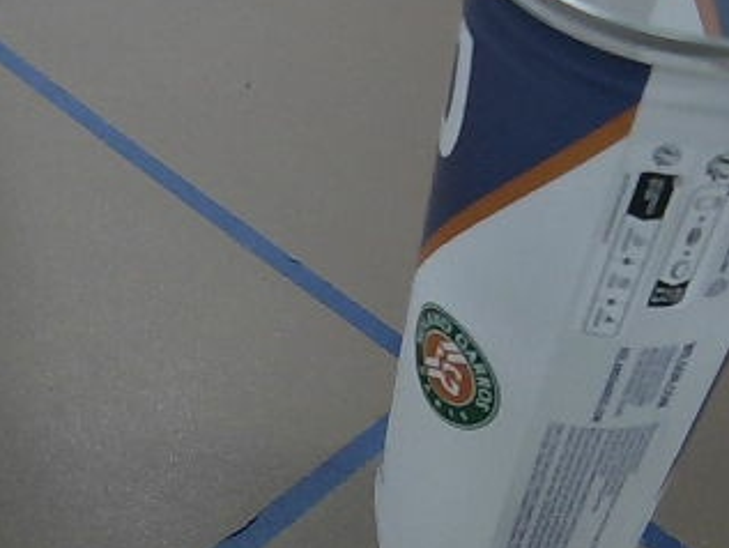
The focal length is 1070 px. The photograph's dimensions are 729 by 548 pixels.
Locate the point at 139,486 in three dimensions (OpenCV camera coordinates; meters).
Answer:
(-0.074, 0.070, 0.345)

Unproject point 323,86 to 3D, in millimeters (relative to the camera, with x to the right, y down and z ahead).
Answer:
(-20, -91, 519)

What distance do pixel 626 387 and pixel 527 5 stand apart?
0.082m

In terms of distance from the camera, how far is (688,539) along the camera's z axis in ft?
1.151

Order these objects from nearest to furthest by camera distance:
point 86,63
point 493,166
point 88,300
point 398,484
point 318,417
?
point 493,166, point 398,484, point 318,417, point 88,300, point 86,63

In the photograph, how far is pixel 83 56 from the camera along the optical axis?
518 millimetres

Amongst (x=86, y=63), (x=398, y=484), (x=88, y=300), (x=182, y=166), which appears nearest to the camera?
(x=398, y=484)

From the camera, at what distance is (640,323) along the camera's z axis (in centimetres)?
20.2

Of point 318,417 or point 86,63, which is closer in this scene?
point 318,417

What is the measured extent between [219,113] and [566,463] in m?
0.306

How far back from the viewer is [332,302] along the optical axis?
1.359ft

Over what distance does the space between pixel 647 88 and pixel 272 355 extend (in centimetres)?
24.4

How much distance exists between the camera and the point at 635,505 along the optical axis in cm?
25.4

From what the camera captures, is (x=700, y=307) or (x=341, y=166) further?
(x=341, y=166)

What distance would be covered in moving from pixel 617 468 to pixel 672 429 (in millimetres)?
15

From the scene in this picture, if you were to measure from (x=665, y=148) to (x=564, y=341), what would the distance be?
0.049 meters

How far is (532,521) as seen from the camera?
25.0 centimetres

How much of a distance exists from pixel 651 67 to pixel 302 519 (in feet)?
0.715

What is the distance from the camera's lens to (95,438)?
0.357 metres

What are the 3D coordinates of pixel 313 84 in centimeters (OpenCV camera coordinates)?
(-2.5, -9.2, 52.0)

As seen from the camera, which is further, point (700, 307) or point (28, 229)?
point (28, 229)

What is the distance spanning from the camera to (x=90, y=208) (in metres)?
0.441

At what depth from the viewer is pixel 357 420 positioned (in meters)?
0.373
